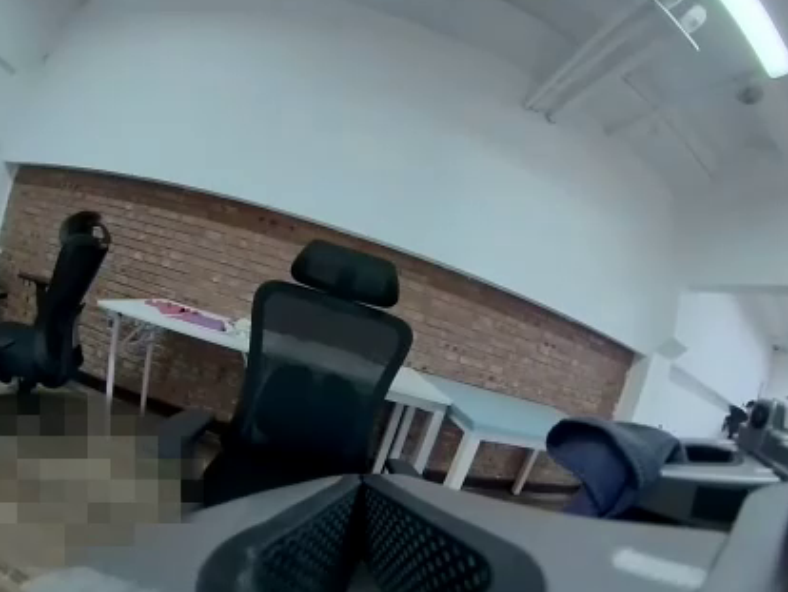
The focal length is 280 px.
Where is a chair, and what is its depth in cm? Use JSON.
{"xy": [315, 387], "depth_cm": 84.2}
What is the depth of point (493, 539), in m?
0.061
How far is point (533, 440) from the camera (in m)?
1.013
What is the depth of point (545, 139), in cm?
150.8
